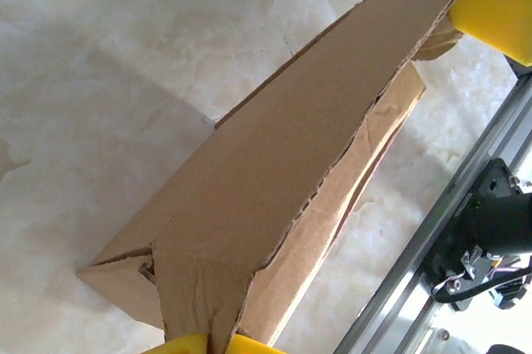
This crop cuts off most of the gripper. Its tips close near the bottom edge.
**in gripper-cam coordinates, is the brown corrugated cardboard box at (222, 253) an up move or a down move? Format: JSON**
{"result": "up"}

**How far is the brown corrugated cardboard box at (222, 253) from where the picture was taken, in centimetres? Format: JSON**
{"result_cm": 8.1}

